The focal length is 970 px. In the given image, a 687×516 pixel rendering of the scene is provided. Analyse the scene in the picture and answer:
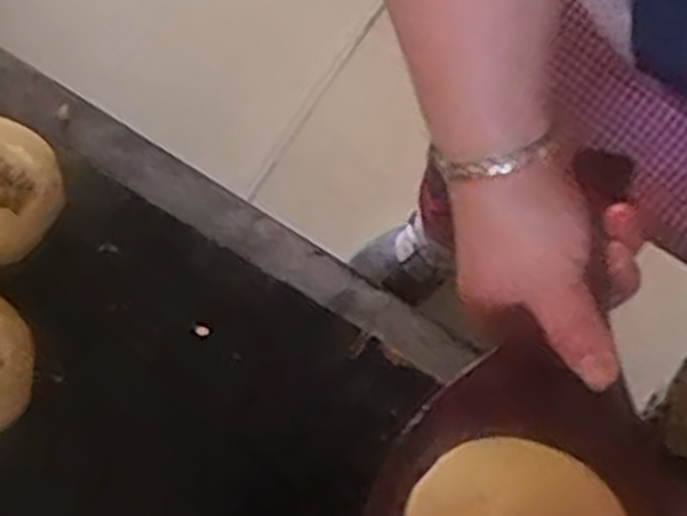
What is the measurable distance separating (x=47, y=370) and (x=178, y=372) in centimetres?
6.5

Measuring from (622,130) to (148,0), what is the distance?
124.8 cm

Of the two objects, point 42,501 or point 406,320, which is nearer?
point 42,501

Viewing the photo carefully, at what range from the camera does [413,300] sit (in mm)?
1185

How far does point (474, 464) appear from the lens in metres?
0.44

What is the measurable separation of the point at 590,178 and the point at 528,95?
8.1 cm

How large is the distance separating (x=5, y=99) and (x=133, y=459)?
0.722 ft

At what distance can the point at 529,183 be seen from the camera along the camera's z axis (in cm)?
45.3

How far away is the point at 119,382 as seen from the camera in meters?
0.48

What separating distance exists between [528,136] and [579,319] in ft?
0.28

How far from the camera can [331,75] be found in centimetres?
136.0

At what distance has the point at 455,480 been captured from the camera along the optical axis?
43.4cm

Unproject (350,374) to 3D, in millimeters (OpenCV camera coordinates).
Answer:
(3, 58, 489)

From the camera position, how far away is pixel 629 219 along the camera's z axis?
0.49 metres

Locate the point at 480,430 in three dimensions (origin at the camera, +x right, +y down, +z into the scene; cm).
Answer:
(6.1, 7.8, 45.0)

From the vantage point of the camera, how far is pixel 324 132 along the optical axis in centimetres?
130.2

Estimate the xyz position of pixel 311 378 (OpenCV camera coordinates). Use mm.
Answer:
(-17, 60, 487)

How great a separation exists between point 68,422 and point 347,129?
34.21 inches

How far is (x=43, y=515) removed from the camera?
45.8 cm
